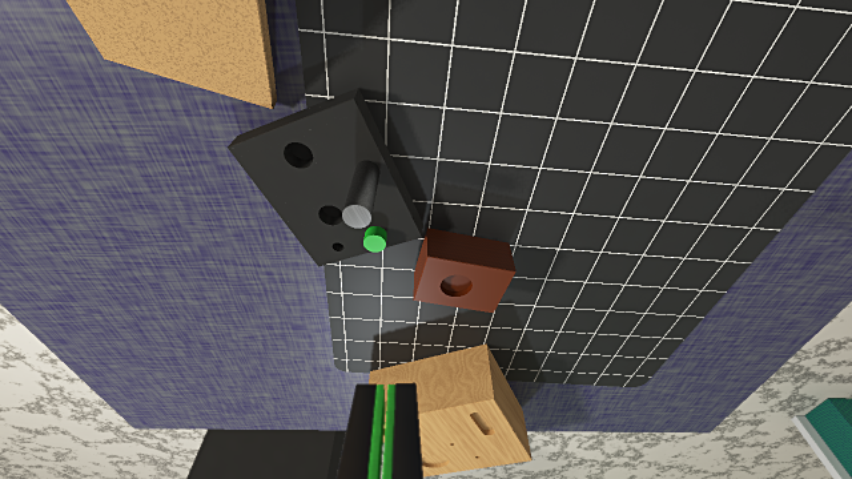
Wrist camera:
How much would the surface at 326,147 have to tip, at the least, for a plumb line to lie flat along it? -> Around 90°.
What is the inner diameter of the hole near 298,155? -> Around 1.8 cm.
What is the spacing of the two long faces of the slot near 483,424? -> Around 1.3 cm.
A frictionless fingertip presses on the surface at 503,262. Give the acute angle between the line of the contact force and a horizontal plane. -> Around 1°.
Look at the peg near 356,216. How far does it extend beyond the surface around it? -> Around 4.8 cm.
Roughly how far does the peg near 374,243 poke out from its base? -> Around 1.0 cm.
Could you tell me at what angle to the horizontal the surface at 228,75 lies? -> Around 29°.
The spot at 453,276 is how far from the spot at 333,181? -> Around 11.1 cm.
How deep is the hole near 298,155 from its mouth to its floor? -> Around 1.2 cm.
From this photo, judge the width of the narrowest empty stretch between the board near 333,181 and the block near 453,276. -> Around 0.6 cm.
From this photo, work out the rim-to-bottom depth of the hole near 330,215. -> Around 1.0 cm.
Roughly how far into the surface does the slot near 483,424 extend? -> Around 0.5 cm.
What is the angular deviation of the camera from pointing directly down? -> Around 40°.
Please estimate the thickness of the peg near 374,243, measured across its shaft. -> Around 1.6 cm.
